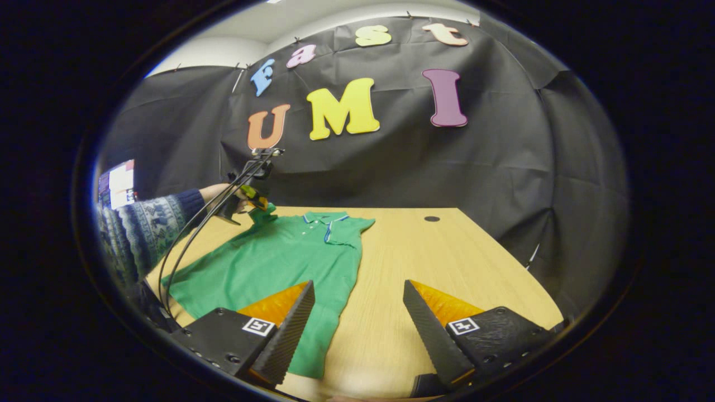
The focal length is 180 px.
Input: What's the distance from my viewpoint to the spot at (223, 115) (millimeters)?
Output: around 840 millimeters
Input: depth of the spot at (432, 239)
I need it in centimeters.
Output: around 42.1 centimeters
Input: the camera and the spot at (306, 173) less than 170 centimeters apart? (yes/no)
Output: yes
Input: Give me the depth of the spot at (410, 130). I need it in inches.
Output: around 24.5 inches
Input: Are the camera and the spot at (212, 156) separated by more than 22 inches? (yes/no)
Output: yes
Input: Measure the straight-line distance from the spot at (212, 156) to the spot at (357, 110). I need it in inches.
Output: around 39.1 inches
